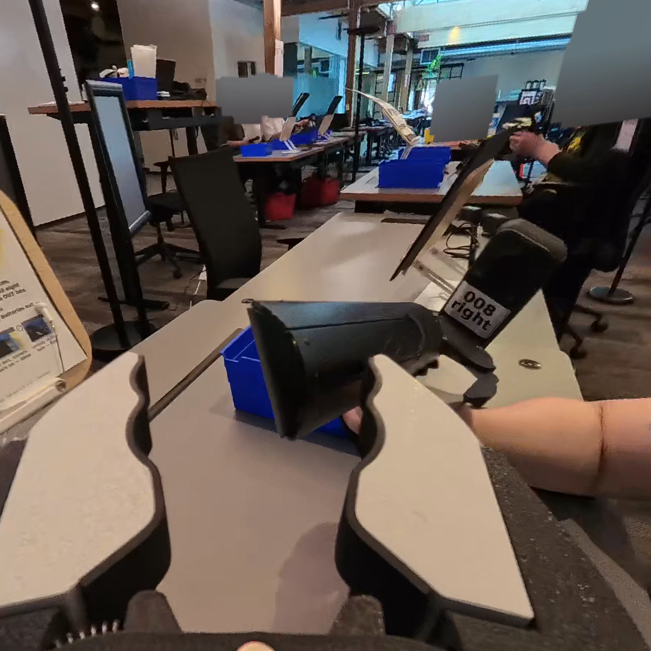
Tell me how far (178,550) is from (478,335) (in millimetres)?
348

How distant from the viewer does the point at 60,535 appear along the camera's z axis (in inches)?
2.27

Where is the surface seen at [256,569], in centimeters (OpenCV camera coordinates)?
(-6.9, 24.2, 36.9)

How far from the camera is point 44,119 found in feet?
15.160

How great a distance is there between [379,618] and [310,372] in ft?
0.234

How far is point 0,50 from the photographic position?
409.8 cm

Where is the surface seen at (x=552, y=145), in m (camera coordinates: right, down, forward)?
(0.886, -0.698, 1.983)

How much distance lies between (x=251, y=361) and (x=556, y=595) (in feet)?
1.623

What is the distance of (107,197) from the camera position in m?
2.429

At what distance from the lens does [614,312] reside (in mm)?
2810

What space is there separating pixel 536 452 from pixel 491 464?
0.418 m

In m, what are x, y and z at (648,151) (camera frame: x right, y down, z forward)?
(1.119, -0.588, 1.795)

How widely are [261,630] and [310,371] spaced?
32.5 centimetres

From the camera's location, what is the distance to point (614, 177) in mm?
1828

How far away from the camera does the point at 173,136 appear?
14.786ft

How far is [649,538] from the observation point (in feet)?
4.349

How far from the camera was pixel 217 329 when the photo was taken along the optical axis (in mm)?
855
